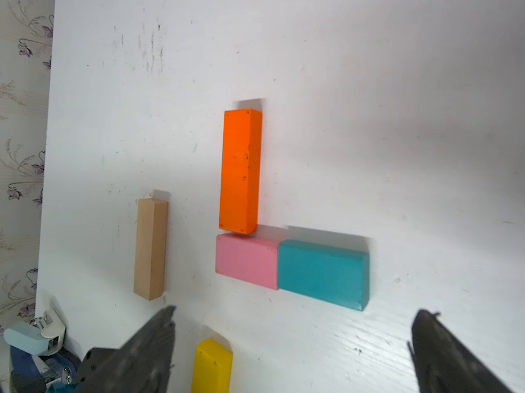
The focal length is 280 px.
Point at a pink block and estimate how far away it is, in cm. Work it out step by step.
Location: (246, 260)
Edge pixels: (245, 281), (250, 236)
Size in the image = sqrt((250 - 245)**2 + (281 - 236)**2) = 45 px
Real size ~ 3.0 cm
Depth = focal length * real size / size in the image = 280 * 3.0 / 45 = 18.7 cm
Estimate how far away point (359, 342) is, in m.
0.17
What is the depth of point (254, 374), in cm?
20.9
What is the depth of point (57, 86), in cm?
42.7
